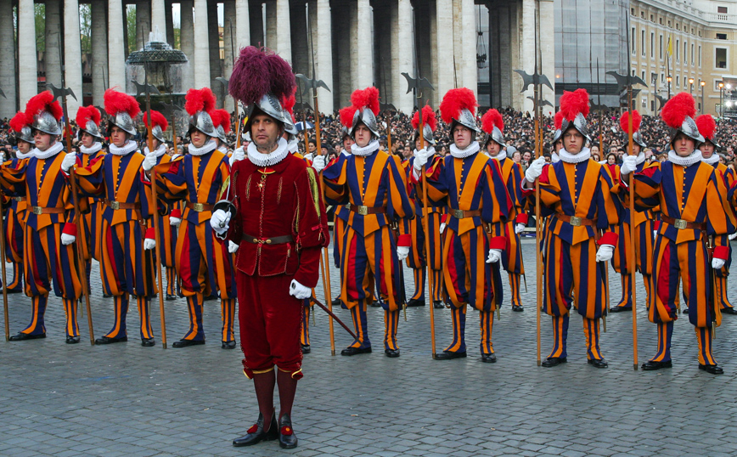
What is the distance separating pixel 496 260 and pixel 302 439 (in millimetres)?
2813

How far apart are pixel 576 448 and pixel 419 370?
2440 mm

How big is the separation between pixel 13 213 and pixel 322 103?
44328 millimetres

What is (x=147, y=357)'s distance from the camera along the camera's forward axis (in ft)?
28.7

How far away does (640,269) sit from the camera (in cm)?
1117

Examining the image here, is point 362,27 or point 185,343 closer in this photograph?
point 185,343

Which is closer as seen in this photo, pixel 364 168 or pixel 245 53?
pixel 245 53

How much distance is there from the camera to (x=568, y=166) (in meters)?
8.29

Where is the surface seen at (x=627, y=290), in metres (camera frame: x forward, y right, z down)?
(11.46, 3.05, 0.73)

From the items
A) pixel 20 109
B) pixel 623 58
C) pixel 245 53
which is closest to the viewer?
pixel 245 53

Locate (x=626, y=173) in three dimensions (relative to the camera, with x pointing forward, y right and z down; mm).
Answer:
(8031, 2131, -453)

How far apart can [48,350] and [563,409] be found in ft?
16.3

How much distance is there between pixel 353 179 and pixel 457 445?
11.2 ft

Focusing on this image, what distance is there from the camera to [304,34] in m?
64.8

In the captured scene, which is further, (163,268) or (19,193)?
(163,268)

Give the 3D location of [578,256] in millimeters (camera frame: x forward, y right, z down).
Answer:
(8141, 1761, 238)

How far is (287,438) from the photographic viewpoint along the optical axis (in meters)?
5.97

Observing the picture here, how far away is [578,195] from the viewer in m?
8.23

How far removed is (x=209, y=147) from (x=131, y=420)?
3262 mm

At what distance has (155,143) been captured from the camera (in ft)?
42.5

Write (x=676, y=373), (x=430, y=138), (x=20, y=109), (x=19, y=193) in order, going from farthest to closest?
(x=20, y=109) > (x=430, y=138) > (x=19, y=193) > (x=676, y=373)

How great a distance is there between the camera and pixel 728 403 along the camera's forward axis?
22.6 ft

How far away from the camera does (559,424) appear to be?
6.34 metres
